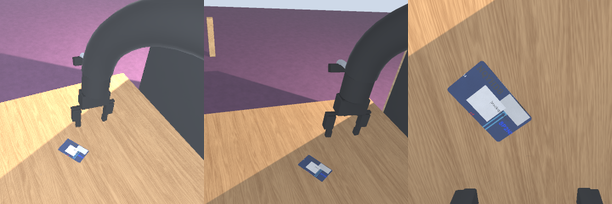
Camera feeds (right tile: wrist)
**How much distance separates the camera from the spot at pixel 411,3?
1: 6.8 cm 2: 10.4 cm 3: 24.4 cm 4: 15.9 cm**
3

**Depth estimate for the spot at pixel 599,23, please.
1: 10.8 cm 2: 22.6 cm**
2

**Give the depth of the spot at pixel 489,148 relative to the camera.
1: 54.8 cm 2: 16.0 cm 3: 29.6 cm**
3

**ok so the spot at pixel 481,2 and the spot at pixel 572,159, which one is further away from the camera in this shot
1: the spot at pixel 572,159 2: the spot at pixel 481,2**
1

**distance from the spot at pixel 611,0 to the card seen at 489,102?
1: 16.1 cm 2: 28.7 cm 3: 9.1 cm**
1

